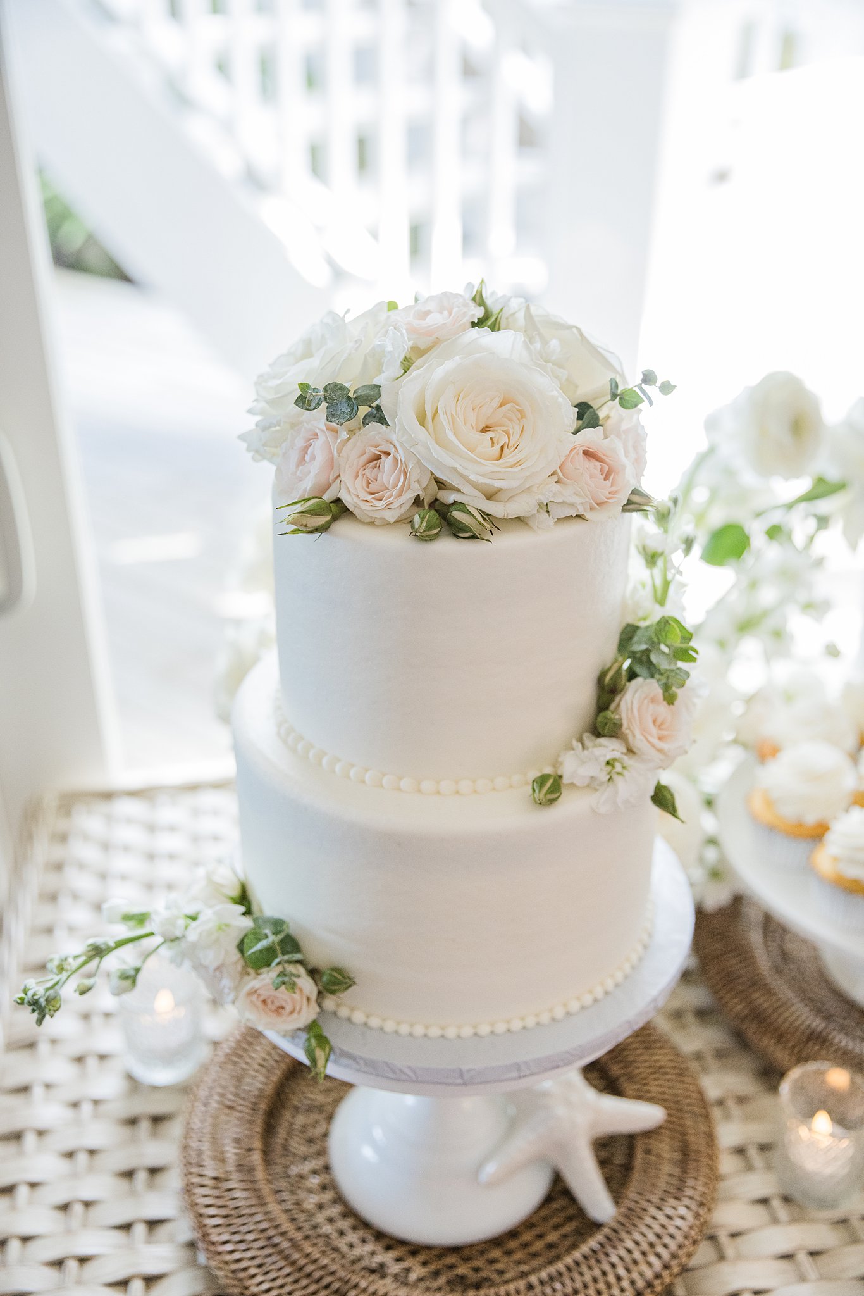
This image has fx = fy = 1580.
How wide must the gripper open to fit around the glass votive candle holder at (x=162, y=1024)?
[1] 4.7 cm
[2] 8.6 cm
[3] 29.5 cm
[4] 16.0 cm
=> 1
Before I pick it up, is the white cake stand at (x=495, y=1103) wider than 10 cm?
[1] No
[2] Yes
=> 2
How wide must the gripper open to fit around the white ceramic starfish?
[1] 19.1 cm
[2] 36.1 cm
[3] 5.4 cm
[4] 10.1 cm
=> 4
What's the biggest dimension of the glass votive candle holder at (x=162, y=1024)?
[1] 4.5 cm
[2] 2.8 cm
[3] 7.2 cm
=> 3
